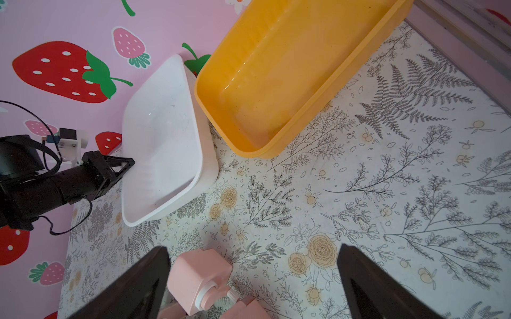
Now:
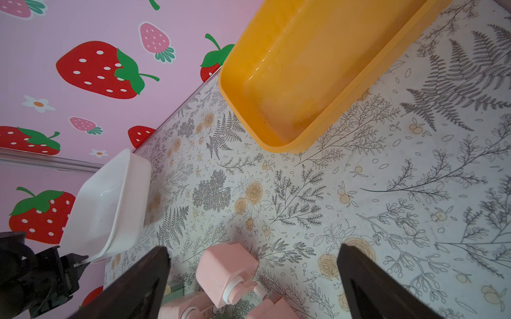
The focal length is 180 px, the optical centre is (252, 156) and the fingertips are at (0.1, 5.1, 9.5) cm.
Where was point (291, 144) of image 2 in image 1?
[262, 149]
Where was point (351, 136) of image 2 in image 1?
[316, 143]
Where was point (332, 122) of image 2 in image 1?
[299, 130]
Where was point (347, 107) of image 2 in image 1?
[312, 117]
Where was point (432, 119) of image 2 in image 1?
[379, 129]
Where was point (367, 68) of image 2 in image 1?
[326, 84]
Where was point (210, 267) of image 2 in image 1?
[183, 274]
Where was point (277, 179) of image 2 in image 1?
[250, 184]
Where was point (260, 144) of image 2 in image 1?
[234, 151]
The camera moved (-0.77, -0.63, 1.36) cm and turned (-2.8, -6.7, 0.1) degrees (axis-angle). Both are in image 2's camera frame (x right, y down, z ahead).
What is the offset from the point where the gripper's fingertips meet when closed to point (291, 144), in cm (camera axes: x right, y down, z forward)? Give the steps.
Match in image 1: (262, 149)
Lens distortion: small
With the camera's turn undone = (262, 149) rotated by (2.8, 6.7, -0.1) degrees = (283, 140)
Parallax in x = 283 − 291 = -8 px, too small to triangulate
Depth by eye ≈ 23.7 cm
Right of the camera = (x − centre x) × depth ÷ focal length = (291 − 252) × 23.7 ÷ 180 = 5.1 cm
Down from the camera = (y − centre y) × depth ÷ focal length = (144 − 156) × 23.7 ÷ 180 = -1.6 cm
From the fingertips = (right, down, depth) − fingertips = (5.1, -1.6, 23.7) − (0.1, 5.1, 9.5) = (5.0, -6.7, 14.2) cm
Between the fingers? no
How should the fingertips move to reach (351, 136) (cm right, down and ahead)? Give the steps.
Match in image 1: (316, 143)
Lens distortion: small
With the camera's turn undone = (316, 143) rotated by (2.8, 6.7, -0.1) degrees = (341, 133)
Parallax in x = 341 − 351 = -10 px
Pixels from centre = 341 − 252 = 89 px
Depth = (focal length × move right − pixels from centre × move ahead) ÷ parallax = (180 × (-0.77) − 89 × 1.36) ÷ (-10) = (-138.6 − 121.04) ÷ (-10) = -259.64 ÷ (-10) = 26.0 cm
Right of the camera ≈ 14.4 cm
Down from the camera ≈ -2.7 cm
From the fingertips = (right, down, depth) − fingertips = (14.4, -2.7, 26.0) − (0.1, 5.1, 9.5) = (14.3, -7.8, 16.5) cm
Between the fingers? no
